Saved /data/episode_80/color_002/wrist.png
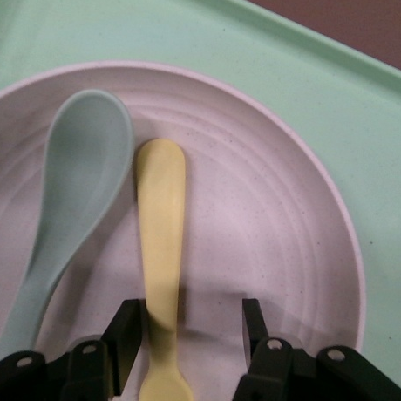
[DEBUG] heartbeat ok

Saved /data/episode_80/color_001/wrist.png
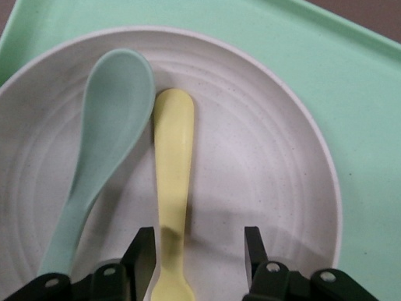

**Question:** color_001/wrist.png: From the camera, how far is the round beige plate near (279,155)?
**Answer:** around 171 millimeters

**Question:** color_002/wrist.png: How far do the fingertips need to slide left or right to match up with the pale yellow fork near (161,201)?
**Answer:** left 11 millimeters

